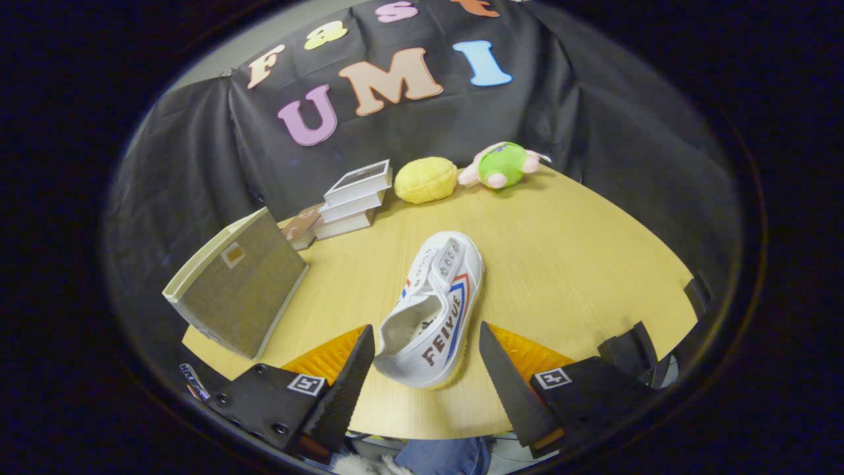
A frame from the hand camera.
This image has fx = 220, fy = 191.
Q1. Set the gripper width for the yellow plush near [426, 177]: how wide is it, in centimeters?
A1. 16.3 centimeters

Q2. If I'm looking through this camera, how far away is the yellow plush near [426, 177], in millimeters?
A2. 503 millimeters

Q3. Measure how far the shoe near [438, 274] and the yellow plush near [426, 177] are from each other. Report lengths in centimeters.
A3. 36.5 centimeters

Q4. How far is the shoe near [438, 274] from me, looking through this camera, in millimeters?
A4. 216 millimeters

